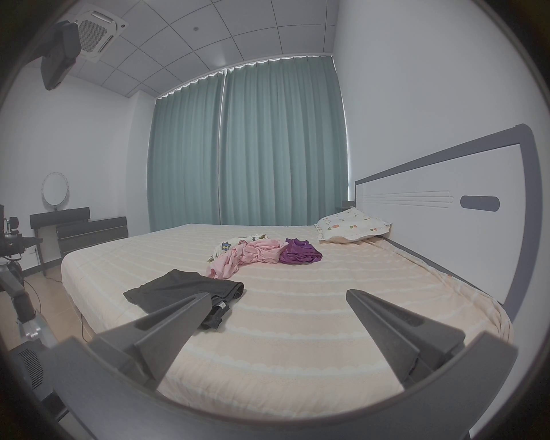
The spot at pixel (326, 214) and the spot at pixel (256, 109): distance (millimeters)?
1708 millimeters
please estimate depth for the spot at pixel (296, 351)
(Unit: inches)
8.3 inches
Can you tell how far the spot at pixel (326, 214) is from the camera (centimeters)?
182.1 centimeters
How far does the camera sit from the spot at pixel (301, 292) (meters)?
0.402 meters
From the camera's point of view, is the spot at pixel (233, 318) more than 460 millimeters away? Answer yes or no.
no
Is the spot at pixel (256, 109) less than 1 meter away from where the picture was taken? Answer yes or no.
no
